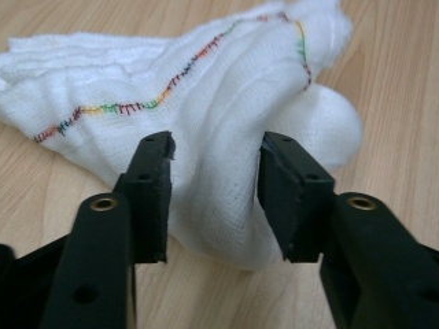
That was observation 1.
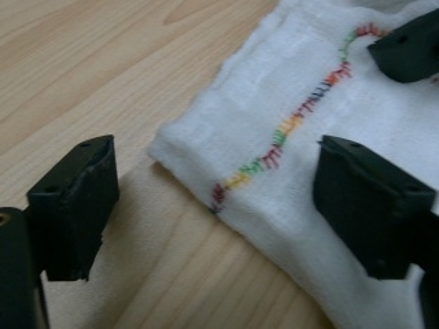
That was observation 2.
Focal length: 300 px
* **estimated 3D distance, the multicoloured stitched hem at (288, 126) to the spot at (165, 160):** 4.0 cm.
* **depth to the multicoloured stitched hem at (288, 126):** 9.6 cm.
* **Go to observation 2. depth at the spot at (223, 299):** 9.1 cm.
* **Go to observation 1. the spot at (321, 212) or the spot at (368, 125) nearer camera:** The spot at (321, 212).
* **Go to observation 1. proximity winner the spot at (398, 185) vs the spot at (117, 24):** The spot at (398, 185).
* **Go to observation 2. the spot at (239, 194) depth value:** 8.0 cm.
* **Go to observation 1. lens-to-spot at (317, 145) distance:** 12.0 cm.
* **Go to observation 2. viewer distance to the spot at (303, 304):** 9.3 cm.
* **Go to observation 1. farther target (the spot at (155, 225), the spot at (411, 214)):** The spot at (411, 214).
